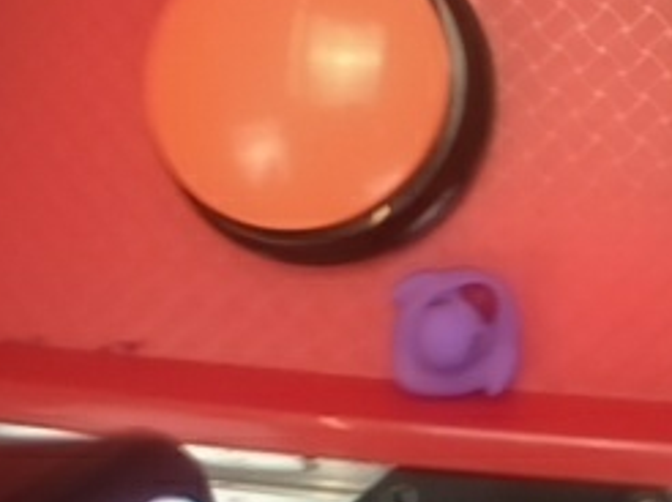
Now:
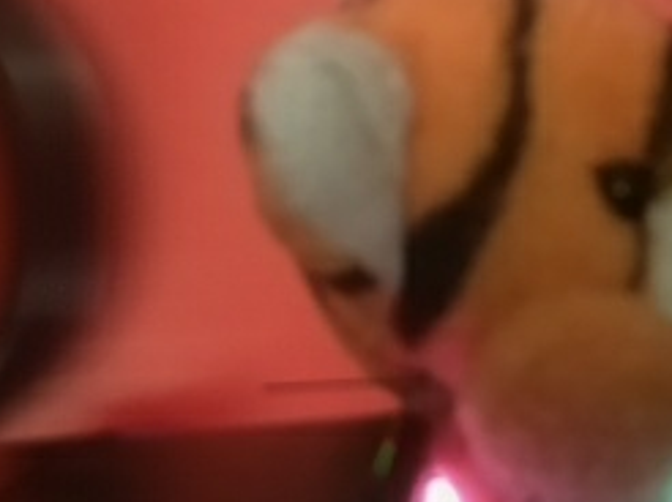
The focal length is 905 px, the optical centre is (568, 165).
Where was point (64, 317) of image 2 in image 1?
[457, 197]
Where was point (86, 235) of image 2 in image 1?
[481, 149]
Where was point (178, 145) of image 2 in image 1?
[540, 108]
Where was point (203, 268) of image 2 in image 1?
[541, 181]
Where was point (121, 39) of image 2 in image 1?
[517, 44]
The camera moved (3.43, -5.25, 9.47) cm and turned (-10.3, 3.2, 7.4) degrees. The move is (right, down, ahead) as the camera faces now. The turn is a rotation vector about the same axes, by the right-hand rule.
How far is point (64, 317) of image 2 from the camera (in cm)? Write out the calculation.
In image 1: (457, 197)
Lens distortion: too large to triangulate
Depth ≈ 13.5 cm
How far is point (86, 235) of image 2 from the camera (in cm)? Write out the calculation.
In image 1: (481, 149)
Lens distortion: too large to triangulate
Depth ≈ 13.3 cm
